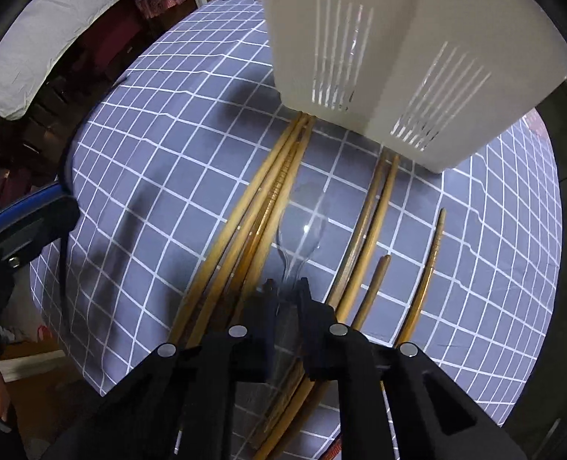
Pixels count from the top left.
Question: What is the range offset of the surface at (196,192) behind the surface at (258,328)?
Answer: 0.062 metres.

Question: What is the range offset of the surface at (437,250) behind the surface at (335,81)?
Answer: 0.022 metres.

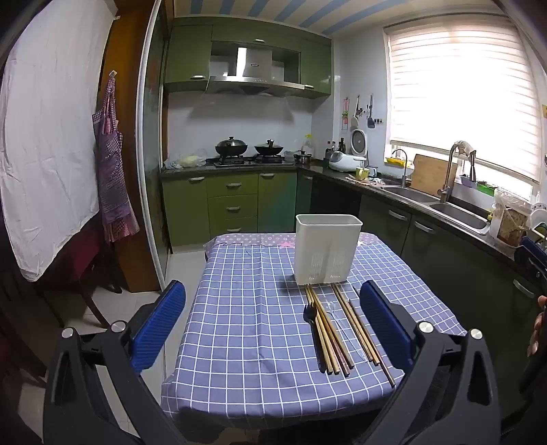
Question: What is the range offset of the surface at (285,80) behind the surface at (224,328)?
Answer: 1.700 metres.

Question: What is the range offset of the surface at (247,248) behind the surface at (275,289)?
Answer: 0.181 metres.

